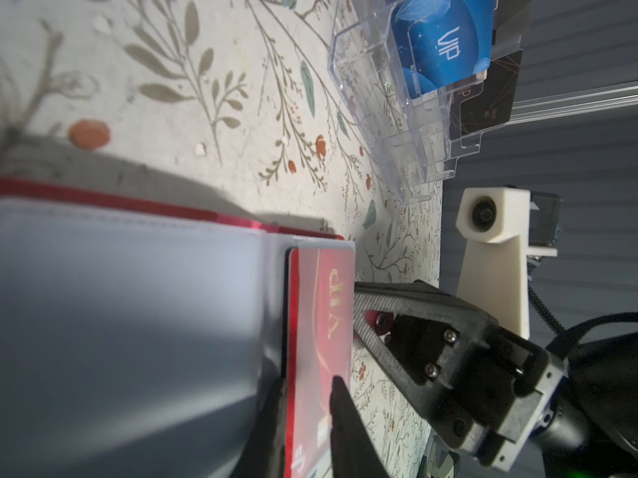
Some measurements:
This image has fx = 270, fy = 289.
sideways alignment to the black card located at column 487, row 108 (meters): right: 0.166
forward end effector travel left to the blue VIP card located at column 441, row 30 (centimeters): 13.9
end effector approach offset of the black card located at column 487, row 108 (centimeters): 21.0
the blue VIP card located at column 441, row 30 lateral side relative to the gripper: right
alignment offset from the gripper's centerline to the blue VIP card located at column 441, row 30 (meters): right: 0.082; up: 0.121
